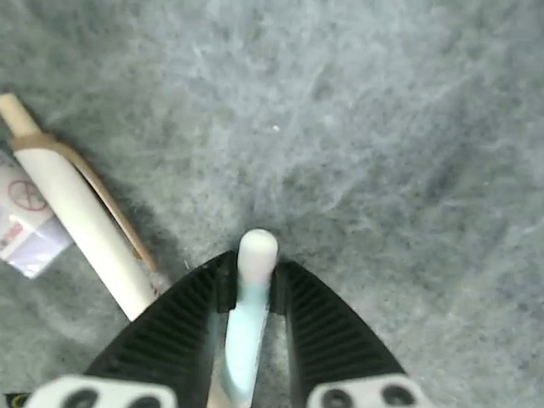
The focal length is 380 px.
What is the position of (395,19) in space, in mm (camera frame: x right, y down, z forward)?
(27, -43, 90)

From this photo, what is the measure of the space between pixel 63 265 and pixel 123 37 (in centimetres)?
7.2

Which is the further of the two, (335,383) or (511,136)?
(511,136)

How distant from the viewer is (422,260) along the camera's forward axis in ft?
0.39

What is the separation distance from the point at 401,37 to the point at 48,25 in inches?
3.31

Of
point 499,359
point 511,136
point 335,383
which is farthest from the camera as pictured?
point 499,359

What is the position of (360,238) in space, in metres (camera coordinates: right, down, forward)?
(0.024, 0.010, 0.115)

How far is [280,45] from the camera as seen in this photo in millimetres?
92

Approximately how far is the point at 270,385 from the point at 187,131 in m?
0.10

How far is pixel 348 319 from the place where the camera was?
0.10 m

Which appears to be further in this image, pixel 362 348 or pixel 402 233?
pixel 402 233

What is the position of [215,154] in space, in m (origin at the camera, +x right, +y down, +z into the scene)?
(-0.018, -0.014, 0.104)

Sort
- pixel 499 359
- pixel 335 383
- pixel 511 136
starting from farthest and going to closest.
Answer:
pixel 499 359
pixel 511 136
pixel 335 383

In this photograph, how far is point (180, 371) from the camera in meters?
0.08

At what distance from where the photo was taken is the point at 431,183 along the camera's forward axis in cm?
10.7

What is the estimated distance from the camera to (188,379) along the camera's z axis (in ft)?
0.27

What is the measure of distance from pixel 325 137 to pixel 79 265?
0.282 feet

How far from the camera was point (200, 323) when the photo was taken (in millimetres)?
98

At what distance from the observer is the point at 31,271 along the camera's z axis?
10.4 cm

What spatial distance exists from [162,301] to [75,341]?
2.25 inches

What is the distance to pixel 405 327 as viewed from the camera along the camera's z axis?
0.13 metres

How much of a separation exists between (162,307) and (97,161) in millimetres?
44
